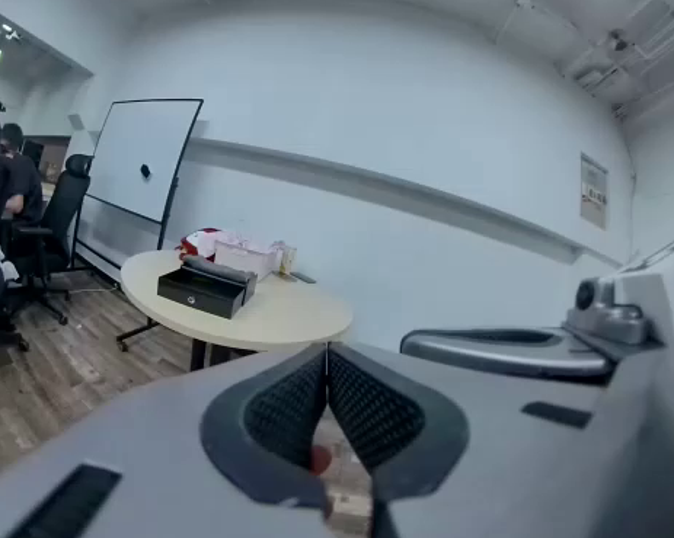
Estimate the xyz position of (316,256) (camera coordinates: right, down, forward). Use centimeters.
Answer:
(-13.0, -7.7, 140.1)

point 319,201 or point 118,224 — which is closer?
point 319,201

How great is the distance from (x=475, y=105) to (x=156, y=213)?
225.5cm

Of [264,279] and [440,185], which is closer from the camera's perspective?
[264,279]

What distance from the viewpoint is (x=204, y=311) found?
55.0 cm

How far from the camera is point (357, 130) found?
115.8 cm

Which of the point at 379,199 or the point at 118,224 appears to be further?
the point at 118,224

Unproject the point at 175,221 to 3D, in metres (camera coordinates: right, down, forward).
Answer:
(-1.264, -0.333, 1.436)

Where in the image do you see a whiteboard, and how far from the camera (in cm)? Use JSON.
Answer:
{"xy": [146, 167], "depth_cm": 108.7}

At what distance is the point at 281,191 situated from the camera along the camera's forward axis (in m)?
1.351

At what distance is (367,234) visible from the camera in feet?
4.453

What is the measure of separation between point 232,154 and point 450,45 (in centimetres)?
182.7

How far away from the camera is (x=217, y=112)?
1181 mm

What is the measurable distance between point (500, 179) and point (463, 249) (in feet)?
1.673

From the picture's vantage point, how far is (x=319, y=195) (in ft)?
4.391

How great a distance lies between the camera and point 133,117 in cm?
106.6

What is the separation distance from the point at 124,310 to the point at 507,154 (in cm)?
304.7

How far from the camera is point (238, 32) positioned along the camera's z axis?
1.064 meters
